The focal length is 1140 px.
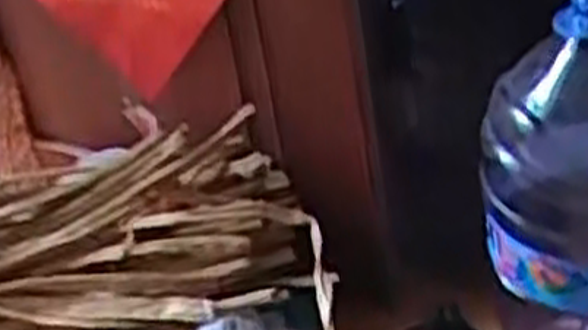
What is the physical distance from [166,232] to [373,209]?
0.225m

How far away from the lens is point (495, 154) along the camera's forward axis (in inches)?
43.22

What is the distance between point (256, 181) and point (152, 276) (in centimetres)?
15.0

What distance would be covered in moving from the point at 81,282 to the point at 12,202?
11.9 centimetres

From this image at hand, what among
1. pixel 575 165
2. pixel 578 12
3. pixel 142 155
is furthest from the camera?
pixel 142 155

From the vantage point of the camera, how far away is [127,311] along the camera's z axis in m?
1.221

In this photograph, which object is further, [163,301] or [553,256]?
[163,301]

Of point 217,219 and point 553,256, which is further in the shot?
point 217,219

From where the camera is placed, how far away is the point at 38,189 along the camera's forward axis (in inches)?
50.96

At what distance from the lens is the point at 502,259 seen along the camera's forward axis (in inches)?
43.29

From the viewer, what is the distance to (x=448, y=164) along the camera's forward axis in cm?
131.5

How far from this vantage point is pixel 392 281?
4.303 feet

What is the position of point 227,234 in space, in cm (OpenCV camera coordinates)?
(-7.2, 7.5, 123.7)

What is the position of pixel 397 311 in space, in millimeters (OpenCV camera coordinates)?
(121, 172, 1332)

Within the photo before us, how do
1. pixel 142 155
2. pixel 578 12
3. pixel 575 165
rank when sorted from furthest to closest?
1. pixel 142 155
2. pixel 575 165
3. pixel 578 12

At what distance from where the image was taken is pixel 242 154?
4.214 ft

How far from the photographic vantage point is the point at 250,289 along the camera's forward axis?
4.042 feet

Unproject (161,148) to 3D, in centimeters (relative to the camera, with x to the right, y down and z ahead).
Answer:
(-14.6, -1.9, 127.6)

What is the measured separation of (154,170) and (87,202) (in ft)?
0.282

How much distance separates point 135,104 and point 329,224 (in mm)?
334

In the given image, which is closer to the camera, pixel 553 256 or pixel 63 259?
pixel 553 256

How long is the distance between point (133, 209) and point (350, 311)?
0.853 feet

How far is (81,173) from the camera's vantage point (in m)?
1.337
